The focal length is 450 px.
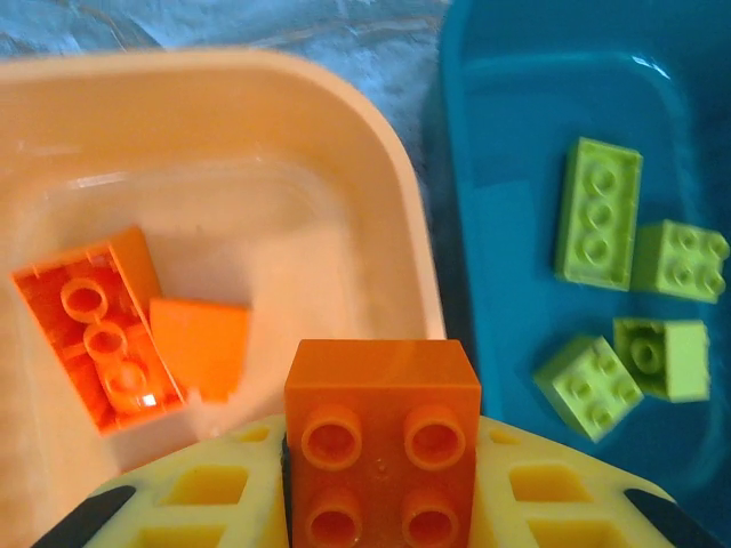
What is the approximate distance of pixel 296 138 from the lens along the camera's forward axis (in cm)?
16.6

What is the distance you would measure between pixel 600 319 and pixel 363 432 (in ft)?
0.608

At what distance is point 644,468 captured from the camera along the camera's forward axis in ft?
0.709

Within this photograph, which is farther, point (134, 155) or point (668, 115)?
point (668, 115)

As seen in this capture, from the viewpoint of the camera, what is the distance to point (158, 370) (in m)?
0.160

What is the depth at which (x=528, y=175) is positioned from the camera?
8.30 inches

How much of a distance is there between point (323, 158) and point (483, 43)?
0.089m

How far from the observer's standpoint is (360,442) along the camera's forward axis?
0.064 metres

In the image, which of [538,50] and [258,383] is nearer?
[258,383]

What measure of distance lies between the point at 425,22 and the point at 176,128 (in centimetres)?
12.5

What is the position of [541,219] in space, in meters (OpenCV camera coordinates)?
(0.081, -0.026, 0.211)

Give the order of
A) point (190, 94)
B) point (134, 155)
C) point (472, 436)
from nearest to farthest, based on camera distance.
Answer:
point (472, 436), point (190, 94), point (134, 155)

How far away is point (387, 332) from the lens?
171mm

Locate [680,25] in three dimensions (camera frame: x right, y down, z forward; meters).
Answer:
(0.138, -0.111, 0.198)

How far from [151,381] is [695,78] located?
272mm

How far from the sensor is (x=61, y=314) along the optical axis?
0.150 meters

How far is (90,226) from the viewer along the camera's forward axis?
0.174 m
